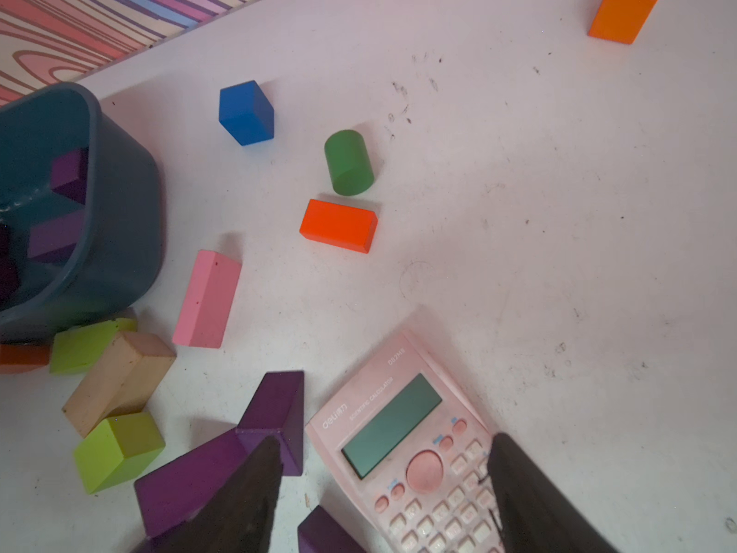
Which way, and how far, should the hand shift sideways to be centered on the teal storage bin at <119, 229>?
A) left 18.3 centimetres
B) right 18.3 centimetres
A)
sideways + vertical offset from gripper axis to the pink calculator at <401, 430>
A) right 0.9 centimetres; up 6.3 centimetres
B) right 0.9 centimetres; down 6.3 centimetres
B)
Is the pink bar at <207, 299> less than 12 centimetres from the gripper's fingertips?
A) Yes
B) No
B)
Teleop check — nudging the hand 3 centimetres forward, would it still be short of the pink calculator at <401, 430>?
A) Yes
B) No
A)
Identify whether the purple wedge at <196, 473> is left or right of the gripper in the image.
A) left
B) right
A)
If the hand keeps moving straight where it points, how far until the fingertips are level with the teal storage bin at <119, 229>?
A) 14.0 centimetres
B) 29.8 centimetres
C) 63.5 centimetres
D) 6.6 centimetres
A)
